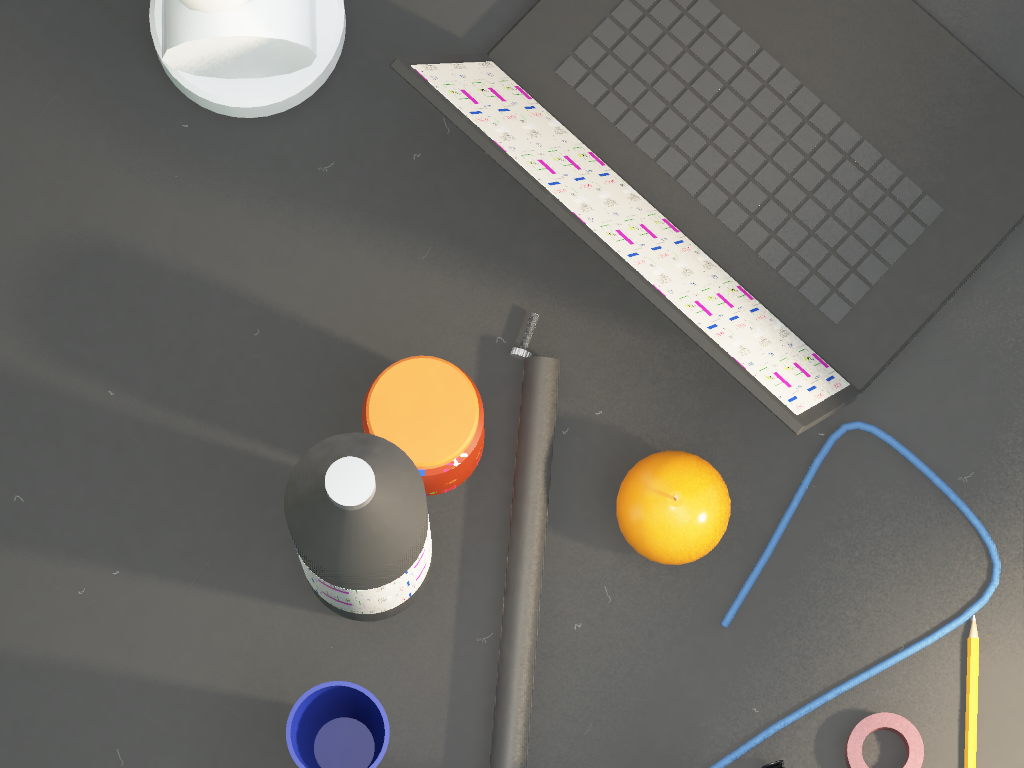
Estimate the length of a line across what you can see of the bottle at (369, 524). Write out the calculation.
Actual span ≈ 8.4 cm
Endpoints: (293, 540), (427, 513)
Apparent span = √((427 − 293)² + (540 − 513)²) = 137 px
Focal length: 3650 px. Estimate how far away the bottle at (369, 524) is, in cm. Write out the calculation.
Depth = focal length × actual span / apparent span = 3650 × 8.4 / 137 = 223.8 cm
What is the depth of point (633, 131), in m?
2.527
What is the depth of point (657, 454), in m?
2.445
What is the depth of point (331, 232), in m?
2.525
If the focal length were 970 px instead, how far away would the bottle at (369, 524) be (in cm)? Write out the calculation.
Depth = focal length × actual span / apparent span = 970 × 8.4 / 137 = 59.5 cm
